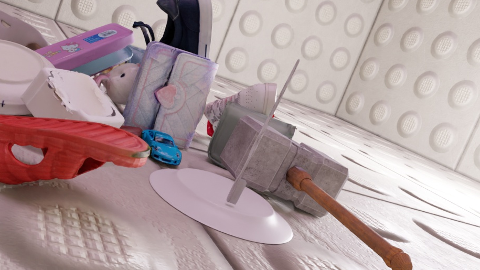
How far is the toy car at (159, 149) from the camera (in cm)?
71.9
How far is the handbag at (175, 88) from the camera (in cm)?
80.3
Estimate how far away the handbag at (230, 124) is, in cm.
80.2
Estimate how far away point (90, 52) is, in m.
0.82
